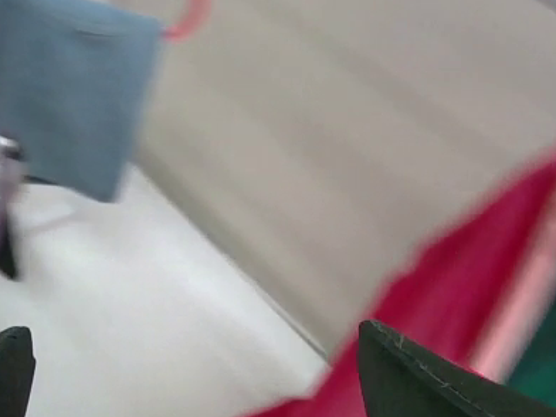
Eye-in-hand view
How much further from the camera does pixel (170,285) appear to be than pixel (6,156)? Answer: Roughly 483 millimeters
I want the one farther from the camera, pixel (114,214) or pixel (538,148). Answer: Pixel (114,214)
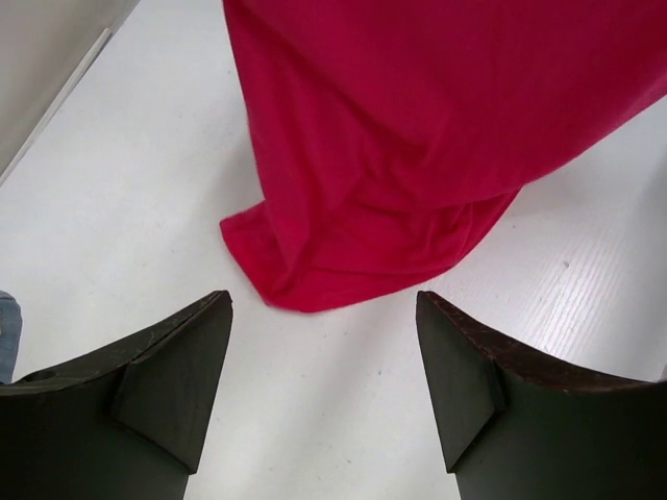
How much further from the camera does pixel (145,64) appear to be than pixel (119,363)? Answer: Roughly 402 millimeters
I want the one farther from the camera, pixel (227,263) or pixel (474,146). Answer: Pixel (227,263)
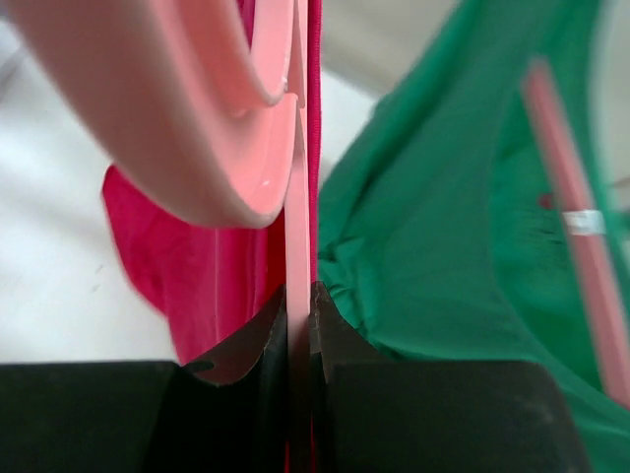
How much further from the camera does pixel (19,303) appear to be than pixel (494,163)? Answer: Roughly 213 millimeters
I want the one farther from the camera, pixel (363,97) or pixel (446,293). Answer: Pixel (363,97)
